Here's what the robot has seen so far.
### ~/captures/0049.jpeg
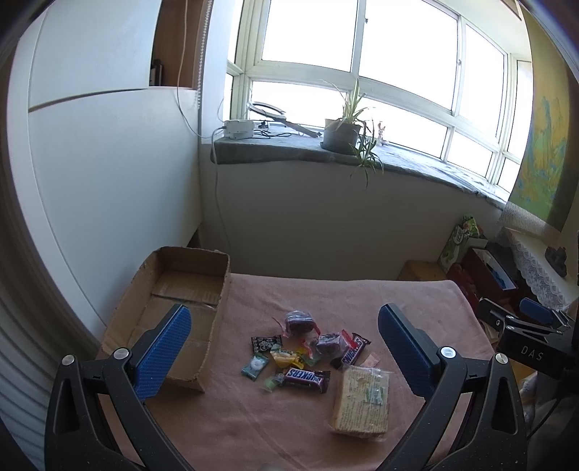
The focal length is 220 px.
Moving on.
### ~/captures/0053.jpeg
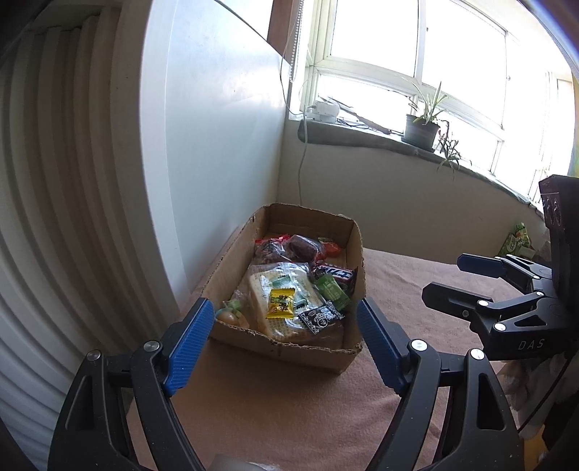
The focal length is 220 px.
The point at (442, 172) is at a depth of 26 inches.
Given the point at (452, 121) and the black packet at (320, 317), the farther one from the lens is the point at (452, 121).
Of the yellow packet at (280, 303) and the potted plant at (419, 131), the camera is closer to the yellow packet.
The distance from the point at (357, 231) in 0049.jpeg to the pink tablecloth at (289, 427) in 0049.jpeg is 30 inches.
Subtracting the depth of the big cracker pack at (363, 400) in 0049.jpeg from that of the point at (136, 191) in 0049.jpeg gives 6 inches.
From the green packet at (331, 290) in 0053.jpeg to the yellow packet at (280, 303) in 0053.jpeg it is 3 inches.
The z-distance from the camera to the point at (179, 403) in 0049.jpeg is 9 inches.
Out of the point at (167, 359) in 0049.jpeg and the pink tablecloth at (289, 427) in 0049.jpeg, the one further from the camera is the pink tablecloth at (289, 427) in 0049.jpeg.
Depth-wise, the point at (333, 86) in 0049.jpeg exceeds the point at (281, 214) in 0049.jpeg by 13 inches.
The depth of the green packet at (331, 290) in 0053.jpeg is 10 inches.
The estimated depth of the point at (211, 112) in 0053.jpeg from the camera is 9 inches.
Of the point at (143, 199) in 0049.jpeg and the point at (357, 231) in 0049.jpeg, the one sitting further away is the point at (357, 231) in 0049.jpeg.
